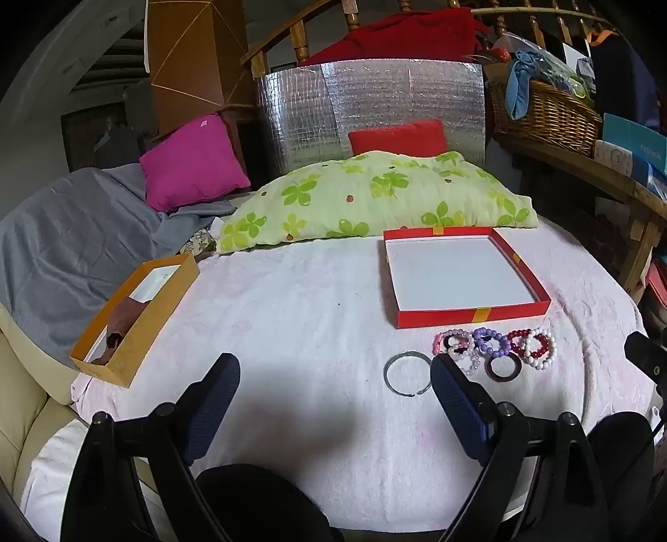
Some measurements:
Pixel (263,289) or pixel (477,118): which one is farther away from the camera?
Pixel (477,118)

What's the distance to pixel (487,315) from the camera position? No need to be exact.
13 in

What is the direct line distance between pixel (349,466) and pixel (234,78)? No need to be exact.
51 in

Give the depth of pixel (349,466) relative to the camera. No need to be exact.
8 in

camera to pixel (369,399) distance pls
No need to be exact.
11 in

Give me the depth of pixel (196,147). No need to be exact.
28 in

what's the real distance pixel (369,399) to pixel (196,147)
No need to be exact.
37 in

